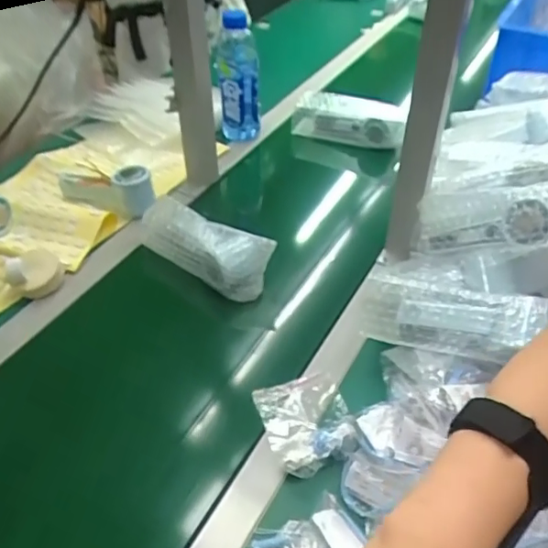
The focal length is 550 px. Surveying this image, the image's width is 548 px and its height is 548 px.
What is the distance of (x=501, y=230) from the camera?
600 mm

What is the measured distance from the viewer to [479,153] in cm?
72.8

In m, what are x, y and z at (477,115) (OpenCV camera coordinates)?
(0.292, -0.228, 0.792)

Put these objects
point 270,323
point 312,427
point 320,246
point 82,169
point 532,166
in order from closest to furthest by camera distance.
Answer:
point 312,427 → point 532,166 → point 270,323 → point 82,169 → point 320,246

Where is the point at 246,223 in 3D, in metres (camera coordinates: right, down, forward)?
(-0.058, -0.105, 1.139)

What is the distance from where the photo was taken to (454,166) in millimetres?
728

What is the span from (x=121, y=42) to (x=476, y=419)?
113.2 centimetres

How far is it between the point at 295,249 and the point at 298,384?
2.539 feet

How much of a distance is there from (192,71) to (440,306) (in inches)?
17.69

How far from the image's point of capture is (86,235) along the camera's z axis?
0.776 meters

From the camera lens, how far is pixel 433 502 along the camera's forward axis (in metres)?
0.291

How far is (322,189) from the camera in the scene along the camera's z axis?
1113 millimetres

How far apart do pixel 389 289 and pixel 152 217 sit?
12.86 inches

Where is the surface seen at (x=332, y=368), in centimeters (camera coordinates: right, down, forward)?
(6.4, 10.4, 60.4)

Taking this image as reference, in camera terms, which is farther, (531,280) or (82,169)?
(82,169)

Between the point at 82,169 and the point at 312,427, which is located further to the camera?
the point at 82,169

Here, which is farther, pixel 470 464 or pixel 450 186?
pixel 450 186

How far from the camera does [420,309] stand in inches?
22.03

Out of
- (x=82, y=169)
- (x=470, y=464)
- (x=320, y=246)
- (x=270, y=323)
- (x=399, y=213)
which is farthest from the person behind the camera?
(x=320, y=246)

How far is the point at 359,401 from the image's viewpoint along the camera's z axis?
581 mm

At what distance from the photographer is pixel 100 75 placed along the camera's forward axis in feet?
4.897

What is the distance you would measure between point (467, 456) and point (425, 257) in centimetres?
36.0
